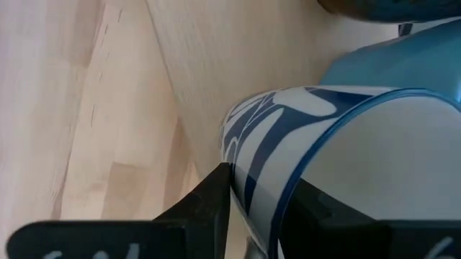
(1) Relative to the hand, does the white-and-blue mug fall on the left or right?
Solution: right
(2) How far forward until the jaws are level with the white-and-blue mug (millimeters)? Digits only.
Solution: 20
